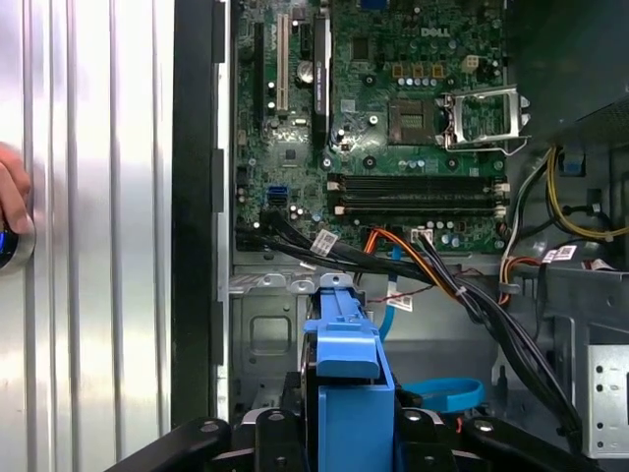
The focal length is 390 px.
What distance separates the blue carrier at (349, 379) from the camera? No need to be exact.
11 cm
What is the depth value of point (166, 388)? No need to be exact.
36 cm
Estimate the camera's range to point (286, 153). No need to be exact.
35 cm
how far behind point (214, 140), depth-wise, is point (600, 69)? No need to be exact.
6 cm
